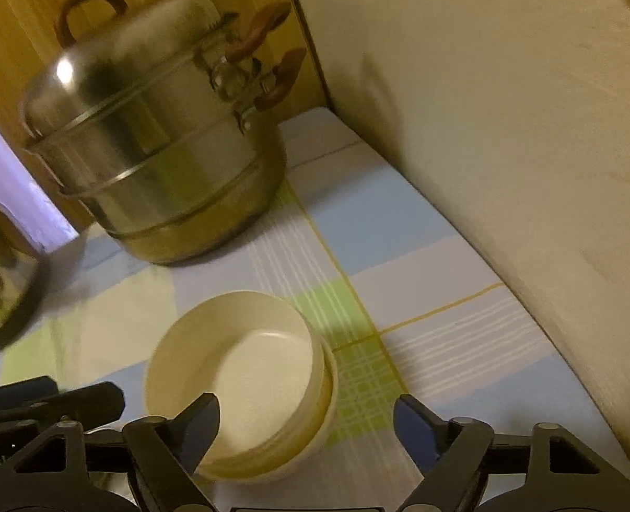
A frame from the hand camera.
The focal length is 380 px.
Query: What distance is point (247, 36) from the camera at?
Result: 11.6 in
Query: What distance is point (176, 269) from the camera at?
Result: 17.7 in
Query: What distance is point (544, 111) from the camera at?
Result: 7.4 in
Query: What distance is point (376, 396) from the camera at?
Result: 10.8 in
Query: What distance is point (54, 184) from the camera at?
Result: 21.7 in
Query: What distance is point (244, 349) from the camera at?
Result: 10.9 in
